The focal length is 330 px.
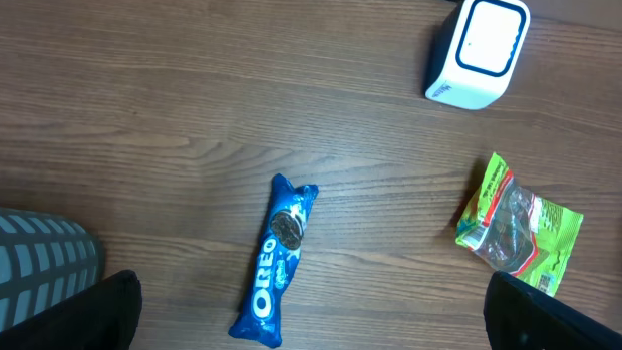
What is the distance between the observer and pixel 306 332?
406 mm

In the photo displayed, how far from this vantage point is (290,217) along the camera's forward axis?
15.19 inches

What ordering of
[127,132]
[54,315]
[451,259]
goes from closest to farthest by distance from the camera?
[54,315] → [127,132] → [451,259]

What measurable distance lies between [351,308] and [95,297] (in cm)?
38.5

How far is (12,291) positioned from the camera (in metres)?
0.213

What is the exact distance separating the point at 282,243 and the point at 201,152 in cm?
15.5

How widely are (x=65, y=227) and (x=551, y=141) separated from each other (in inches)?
24.77

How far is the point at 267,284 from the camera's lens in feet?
1.207

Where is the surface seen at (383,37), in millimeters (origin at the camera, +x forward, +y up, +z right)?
(464, 196, 103)

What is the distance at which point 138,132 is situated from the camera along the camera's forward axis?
405mm

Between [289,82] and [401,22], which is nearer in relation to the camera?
[289,82]

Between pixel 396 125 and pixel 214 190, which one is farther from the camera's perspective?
pixel 396 125

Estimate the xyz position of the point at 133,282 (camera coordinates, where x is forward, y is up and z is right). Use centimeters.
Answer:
(9.1, -3.0, -5.0)

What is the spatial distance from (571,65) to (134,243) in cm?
67.4

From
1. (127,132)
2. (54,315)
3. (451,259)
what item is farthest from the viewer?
(451,259)

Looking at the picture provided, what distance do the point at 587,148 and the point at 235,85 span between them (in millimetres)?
526

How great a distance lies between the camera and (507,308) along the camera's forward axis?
0.253ft

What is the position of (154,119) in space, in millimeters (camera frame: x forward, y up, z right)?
(409, 70, -198)

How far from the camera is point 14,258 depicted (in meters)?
0.220

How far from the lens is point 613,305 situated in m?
0.467

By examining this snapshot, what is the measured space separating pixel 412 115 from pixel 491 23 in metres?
0.142

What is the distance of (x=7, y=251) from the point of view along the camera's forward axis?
0.712 ft
